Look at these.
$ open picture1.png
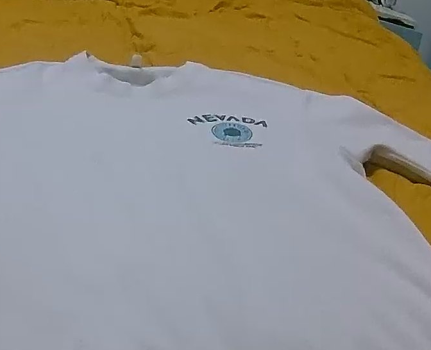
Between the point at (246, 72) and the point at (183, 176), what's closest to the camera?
The point at (183, 176)

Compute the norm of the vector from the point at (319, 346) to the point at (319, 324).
20 millimeters

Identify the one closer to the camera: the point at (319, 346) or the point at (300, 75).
The point at (319, 346)

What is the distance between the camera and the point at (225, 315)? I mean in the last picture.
290 millimeters

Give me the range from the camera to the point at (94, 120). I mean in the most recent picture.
528 millimeters

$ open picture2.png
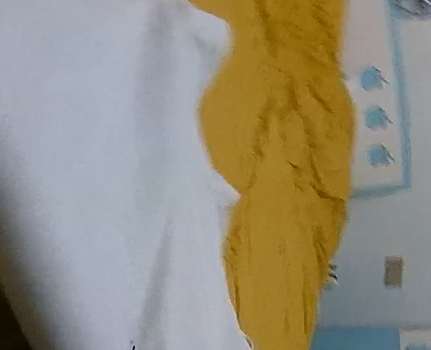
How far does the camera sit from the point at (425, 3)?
1767 millimeters

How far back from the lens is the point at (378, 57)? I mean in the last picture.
1863 millimeters

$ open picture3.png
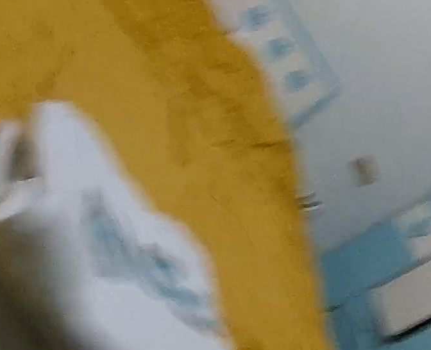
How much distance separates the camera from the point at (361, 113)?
2196 millimeters

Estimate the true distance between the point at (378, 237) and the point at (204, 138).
1682 millimeters

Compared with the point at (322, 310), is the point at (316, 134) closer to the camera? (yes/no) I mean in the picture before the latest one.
Yes

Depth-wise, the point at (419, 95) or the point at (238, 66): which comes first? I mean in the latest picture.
The point at (238, 66)

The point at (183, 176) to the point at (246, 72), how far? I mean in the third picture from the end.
373 millimeters

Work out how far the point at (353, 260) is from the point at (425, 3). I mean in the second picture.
1208 millimeters

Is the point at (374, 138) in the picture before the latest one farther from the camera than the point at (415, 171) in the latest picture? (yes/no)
No

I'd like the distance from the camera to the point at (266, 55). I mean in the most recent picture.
2034 millimeters

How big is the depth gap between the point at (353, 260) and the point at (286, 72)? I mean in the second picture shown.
912 millimeters

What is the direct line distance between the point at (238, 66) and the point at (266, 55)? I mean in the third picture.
435 millimeters

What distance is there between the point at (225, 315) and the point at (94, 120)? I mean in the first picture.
316 millimeters

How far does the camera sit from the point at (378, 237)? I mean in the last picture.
2373 millimeters

